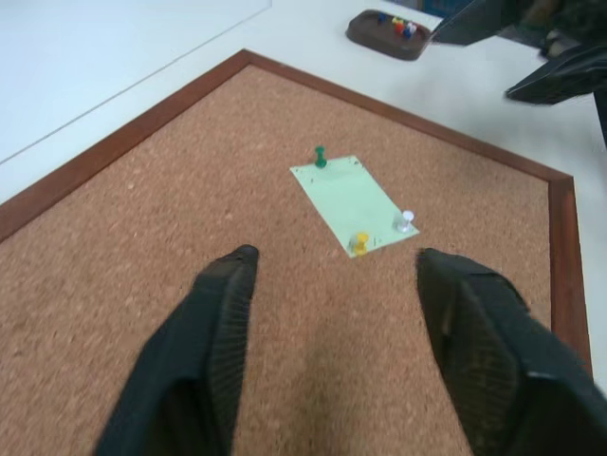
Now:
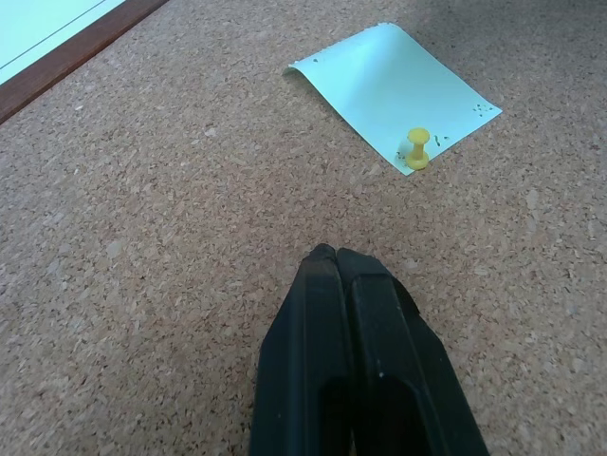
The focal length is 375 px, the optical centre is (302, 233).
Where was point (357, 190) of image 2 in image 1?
[324, 265]
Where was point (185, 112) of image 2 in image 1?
[210, 199]
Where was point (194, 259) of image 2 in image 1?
hidden
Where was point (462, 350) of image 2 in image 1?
[381, 363]
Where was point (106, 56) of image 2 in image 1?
[147, 147]
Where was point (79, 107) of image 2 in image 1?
[131, 186]
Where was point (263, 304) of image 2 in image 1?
[268, 332]
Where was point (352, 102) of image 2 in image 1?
[321, 206]
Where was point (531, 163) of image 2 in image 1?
hidden
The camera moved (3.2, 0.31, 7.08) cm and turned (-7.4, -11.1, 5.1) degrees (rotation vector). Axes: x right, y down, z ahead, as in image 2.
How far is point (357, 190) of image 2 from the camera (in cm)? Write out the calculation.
Same point in image 1: (324, 265)
Lens distortion: small
With the camera's turn undone = (324, 265) rotated by (7.4, 11.1, -5.1) degrees = (399, 211)
Disparity in x = 399 - 357 = 42 px
Pixels from centre = 399 - 302 = 97 px
Depth = (focal length × move right - pixels from centre × move ahead) / disparity = (375 × 3.2 - 97 × 7.08) / 42 = (1200 - 686.76) / 42 = 513.24 / 42 = 12.2 cm
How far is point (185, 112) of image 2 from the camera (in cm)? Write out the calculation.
Same point in image 1: (210, 199)
Lens distortion: small
With the camera's turn undone = (210, 199) rotated by (7.4, 11.1, -5.1) degrees = (279, 156)
Disparity in x = 279 - 185 = 94 px
Pixels from centre = 279 - 302 = -23 px
Depth = (focal length × move right - pixels from centre × move ahead) / disparity = (375 × 3.2 - (-23) × 7.08) / 94 = (1200 - (-162.84)) / 94 = 1362.84 / 94 = 14.5 cm
